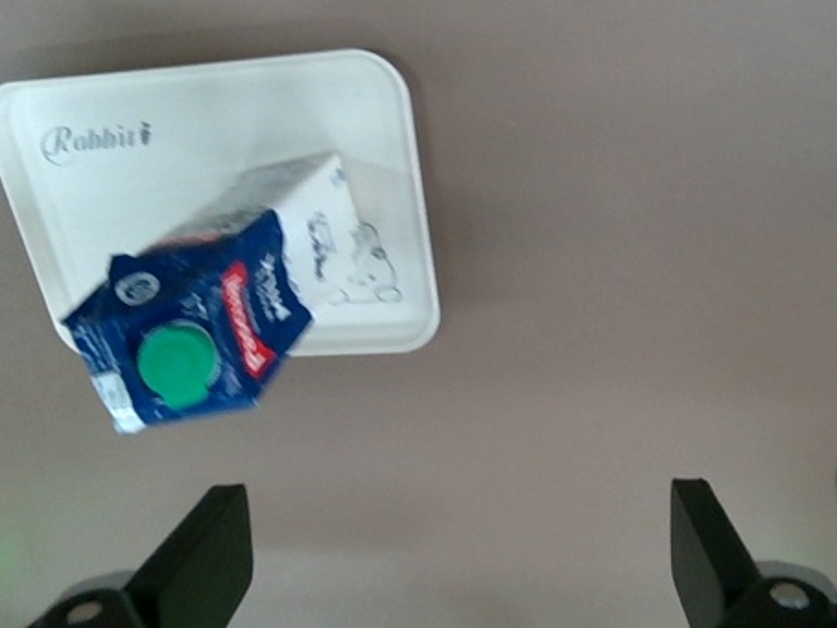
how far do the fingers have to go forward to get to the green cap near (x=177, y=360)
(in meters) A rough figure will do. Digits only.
0.15
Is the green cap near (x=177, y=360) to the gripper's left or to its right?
left
